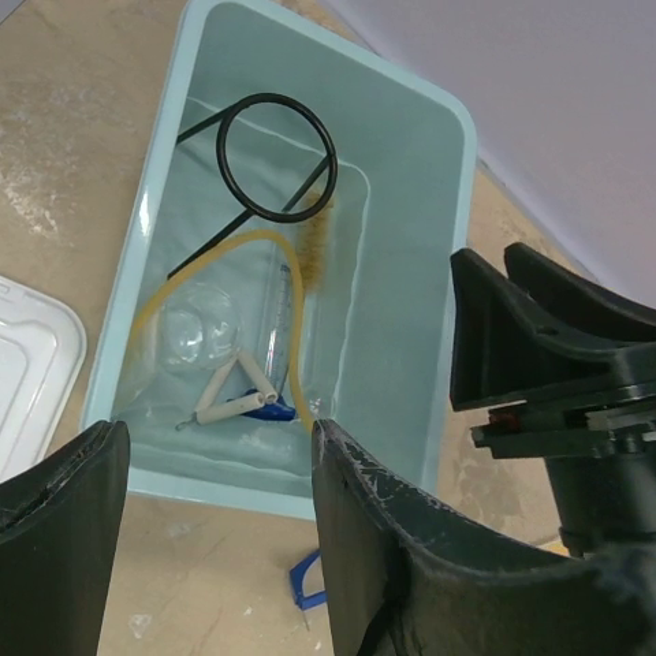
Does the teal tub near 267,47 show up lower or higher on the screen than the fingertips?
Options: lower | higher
higher
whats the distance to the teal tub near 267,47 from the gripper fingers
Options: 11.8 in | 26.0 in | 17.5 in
11.8 in
